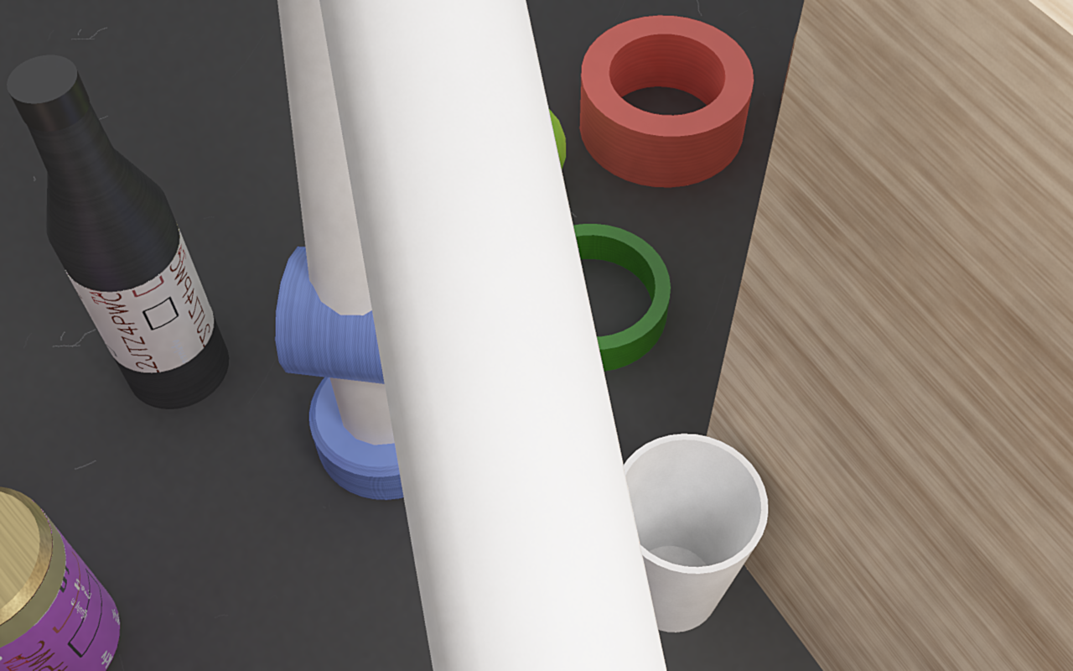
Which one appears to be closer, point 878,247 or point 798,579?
point 878,247

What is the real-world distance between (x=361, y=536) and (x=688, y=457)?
190 mm

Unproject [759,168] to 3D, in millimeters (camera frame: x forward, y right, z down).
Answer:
(793, 149, -112)

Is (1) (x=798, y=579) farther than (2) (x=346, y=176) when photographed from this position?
Yes

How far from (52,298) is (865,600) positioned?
1.685ft

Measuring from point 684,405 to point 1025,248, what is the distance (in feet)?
1.20

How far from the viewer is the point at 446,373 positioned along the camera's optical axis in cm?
24.2

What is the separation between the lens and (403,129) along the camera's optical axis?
253mm

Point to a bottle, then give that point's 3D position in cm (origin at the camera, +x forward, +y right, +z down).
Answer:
[119, 244], at (57.4, -20.2, -4.4)

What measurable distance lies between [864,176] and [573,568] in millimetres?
206

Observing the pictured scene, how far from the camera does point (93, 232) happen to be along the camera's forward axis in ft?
1.86

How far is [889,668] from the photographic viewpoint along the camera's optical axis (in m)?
0.53

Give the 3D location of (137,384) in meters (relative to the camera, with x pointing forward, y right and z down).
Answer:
(0.675, -0.227, 0.028)

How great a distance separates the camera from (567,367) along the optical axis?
0.804 feet

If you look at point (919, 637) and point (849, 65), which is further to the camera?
point (919, 637)

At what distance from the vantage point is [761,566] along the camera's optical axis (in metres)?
0.61

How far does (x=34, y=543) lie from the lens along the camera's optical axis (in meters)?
0.53

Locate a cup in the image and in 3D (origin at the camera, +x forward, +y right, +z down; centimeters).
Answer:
[693, 522], at (61.4, 8.1, 9.7)

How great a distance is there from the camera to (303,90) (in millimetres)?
480
